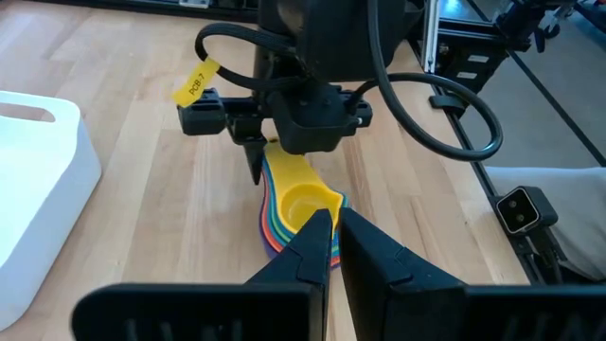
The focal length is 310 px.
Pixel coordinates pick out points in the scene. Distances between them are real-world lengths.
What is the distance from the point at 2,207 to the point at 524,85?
2.69 m

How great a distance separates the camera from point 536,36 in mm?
667

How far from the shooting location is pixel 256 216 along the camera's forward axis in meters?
0.34

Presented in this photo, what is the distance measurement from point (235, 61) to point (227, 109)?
0.890ft

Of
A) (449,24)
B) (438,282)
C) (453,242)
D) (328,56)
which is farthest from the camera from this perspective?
(449,24)

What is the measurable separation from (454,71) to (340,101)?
0.56 metres

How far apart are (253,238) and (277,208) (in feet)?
0.28

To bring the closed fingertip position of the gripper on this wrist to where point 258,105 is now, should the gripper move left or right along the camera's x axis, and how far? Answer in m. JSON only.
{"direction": "left", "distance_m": 0.051}

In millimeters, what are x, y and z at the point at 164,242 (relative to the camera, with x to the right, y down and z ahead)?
(-141, 68, 305)

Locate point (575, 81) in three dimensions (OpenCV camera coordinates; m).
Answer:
(2.021, -0.687, 2.275)

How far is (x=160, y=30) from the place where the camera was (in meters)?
0.52

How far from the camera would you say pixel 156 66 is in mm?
463

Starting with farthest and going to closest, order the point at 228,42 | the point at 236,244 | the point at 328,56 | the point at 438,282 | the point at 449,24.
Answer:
the point at 449,24 > the point at 228,42 > the point at 236,244 > the point at 328,56 > the point at 438,282

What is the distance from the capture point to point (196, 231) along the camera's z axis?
0.32 meters

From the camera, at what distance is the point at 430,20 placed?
21.75 inches

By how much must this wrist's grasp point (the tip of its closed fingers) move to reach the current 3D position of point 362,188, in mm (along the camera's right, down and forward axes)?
(60, -1, 271)

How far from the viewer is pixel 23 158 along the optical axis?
33.3cm

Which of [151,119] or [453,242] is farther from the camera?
[151,119]

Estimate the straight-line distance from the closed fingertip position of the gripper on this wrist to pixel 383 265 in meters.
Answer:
0.04

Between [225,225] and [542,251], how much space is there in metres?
0.34

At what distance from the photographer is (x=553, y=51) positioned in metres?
2.54

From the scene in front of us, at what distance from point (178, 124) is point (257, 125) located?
17.9 cm

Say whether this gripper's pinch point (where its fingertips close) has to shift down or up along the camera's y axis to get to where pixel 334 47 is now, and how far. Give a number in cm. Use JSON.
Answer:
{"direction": "up", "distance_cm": 8.8}

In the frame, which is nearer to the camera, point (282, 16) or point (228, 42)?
point (282, 16)

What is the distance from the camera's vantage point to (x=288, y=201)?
0.839ft

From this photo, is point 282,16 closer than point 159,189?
Yes

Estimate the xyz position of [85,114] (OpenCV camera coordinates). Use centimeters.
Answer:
(-28.1, -7.6, 38.8)
